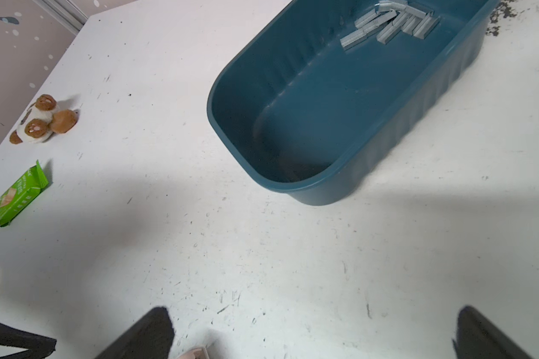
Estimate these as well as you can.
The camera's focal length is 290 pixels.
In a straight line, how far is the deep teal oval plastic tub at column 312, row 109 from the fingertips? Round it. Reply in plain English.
I estimate 22 centimeters.

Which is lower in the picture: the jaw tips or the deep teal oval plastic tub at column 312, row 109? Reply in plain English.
The jaw tips are lower in the picture.

